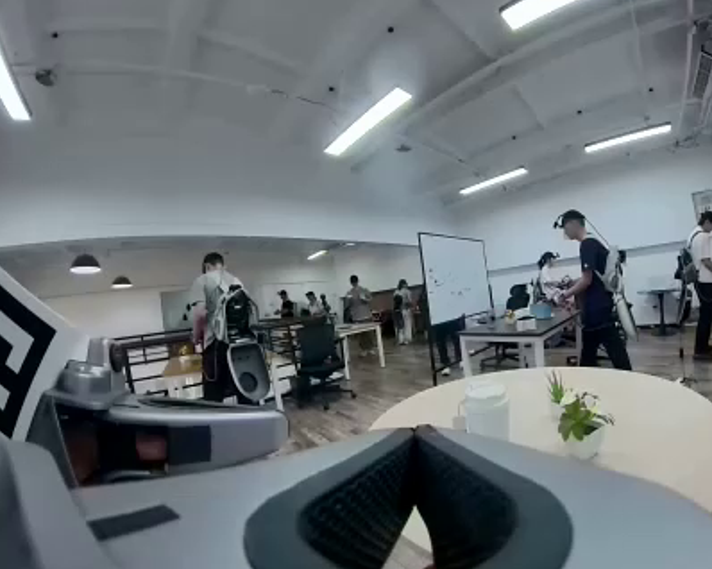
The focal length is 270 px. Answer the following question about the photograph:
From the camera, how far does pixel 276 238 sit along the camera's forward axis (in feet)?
12.142

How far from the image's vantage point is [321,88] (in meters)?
2.781

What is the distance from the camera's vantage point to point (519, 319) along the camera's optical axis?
1821mm

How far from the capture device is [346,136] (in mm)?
2609

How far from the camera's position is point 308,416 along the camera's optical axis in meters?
2.661

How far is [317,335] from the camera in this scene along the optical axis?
3382 millimetres

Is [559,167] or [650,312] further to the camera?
[559,167]

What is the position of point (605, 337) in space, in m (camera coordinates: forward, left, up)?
(1.714, -2.153, -0.459)

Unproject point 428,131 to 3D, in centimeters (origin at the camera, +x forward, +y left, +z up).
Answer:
(336.2, -92.4, 212.7)

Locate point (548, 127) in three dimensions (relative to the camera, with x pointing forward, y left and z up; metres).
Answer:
(3.195, -2.856, 2.513)

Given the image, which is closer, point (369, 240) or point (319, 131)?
point (319, 131)

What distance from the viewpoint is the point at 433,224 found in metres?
5.294

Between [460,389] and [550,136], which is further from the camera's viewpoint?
[550,136]

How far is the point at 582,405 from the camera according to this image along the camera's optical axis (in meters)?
0.374

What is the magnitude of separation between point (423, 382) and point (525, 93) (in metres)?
3.929

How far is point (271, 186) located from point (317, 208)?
733 mm

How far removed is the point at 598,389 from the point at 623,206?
4689mm

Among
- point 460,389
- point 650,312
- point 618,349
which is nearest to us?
point 460,389

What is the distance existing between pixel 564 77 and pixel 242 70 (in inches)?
143.41

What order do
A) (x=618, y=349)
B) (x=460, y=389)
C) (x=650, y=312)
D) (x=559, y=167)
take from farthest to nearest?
(x=559, y=167) > (x=650, y=312) > (x=618, y=349) > (x=460, y=389)

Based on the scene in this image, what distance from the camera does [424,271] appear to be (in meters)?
2.387

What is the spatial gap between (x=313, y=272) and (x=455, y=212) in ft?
11.032

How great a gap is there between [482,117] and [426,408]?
3.853 m
